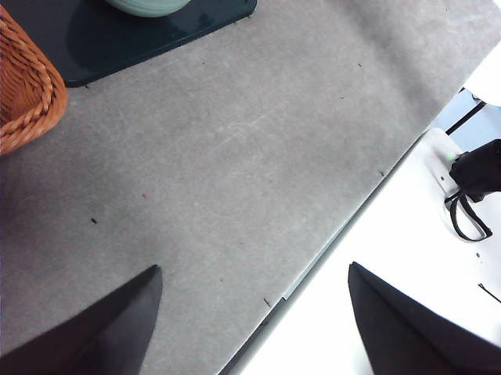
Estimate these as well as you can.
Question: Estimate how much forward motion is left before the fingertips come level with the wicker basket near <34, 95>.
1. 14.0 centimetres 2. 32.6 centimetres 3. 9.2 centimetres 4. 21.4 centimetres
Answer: 1. 14.0 centimetres

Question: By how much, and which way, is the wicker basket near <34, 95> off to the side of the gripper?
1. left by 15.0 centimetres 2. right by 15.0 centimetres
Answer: 1. left by 15.0 centimetres

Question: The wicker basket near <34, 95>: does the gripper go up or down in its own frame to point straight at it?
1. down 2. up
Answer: 2. up

